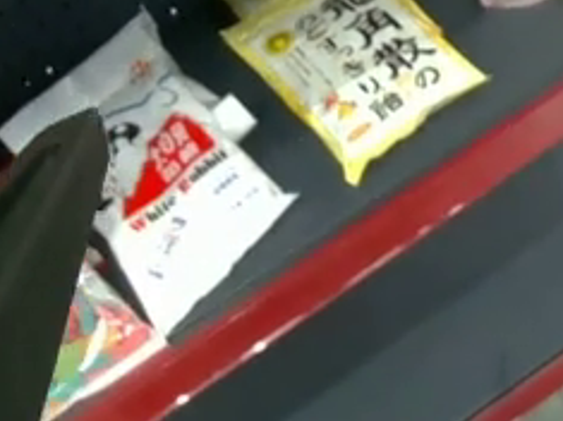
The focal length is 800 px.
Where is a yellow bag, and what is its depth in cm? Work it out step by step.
Position in the image: (343, 44)
Edge pixels: (292, 110), (415, 3)
Size in the image = √((415 − 292)² + (110 − 3)²) = 163 px
Real size ≈ 13.3 cm
Depth = focal length × real size ÷ size in the image = 800 × 13.3 ÷ 163 = 65.3 cm
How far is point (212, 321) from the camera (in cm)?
56.7
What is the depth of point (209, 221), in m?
0.576
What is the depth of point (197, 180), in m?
0.585
